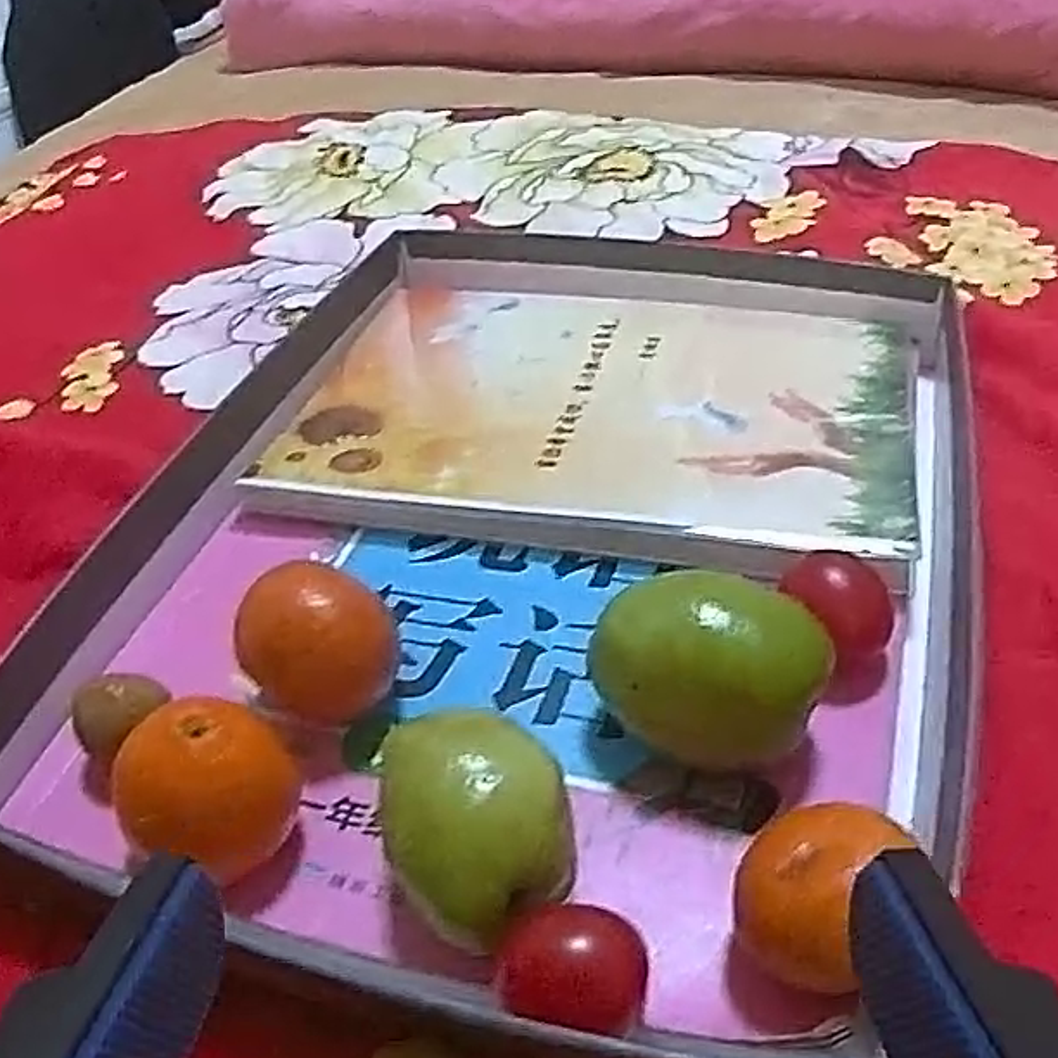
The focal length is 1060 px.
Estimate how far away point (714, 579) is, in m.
0.233
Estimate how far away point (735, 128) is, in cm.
58.3
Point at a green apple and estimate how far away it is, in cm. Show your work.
Location: (472, 792)
Opposite edges: (472, 711), (481, 950)
Span in pixels = √((481 - 472)² + (950 - 711)²) = 239 px
Actual span ≈ 4.7 cm
Depth = focal length × actual span / span in pixels = 1060 × 4.7 / 239 = 20.8 cm
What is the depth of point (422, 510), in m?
0.306
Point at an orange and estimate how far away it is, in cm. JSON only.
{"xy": [809, 854], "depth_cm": 18.6}
